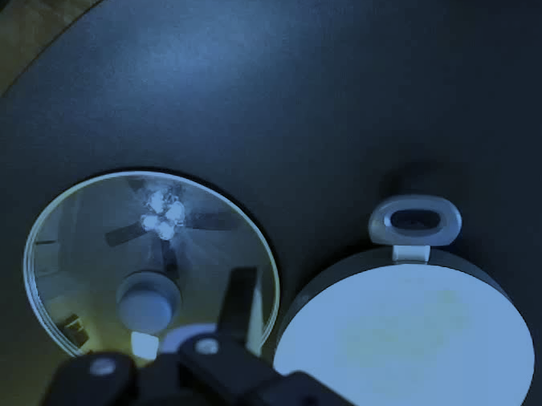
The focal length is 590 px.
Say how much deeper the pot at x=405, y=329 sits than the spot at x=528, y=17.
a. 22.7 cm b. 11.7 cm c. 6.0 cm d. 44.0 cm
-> b
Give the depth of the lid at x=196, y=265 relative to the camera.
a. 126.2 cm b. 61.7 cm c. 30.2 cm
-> b
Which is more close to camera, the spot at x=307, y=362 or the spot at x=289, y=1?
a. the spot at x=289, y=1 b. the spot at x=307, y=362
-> a
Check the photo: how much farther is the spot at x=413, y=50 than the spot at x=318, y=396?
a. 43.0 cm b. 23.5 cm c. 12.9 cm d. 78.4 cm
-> a
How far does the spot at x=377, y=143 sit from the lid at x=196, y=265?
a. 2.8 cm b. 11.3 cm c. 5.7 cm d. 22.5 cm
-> d
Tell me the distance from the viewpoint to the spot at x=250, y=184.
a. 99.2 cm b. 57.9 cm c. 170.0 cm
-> b
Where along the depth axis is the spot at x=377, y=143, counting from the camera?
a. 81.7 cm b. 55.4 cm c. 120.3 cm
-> b
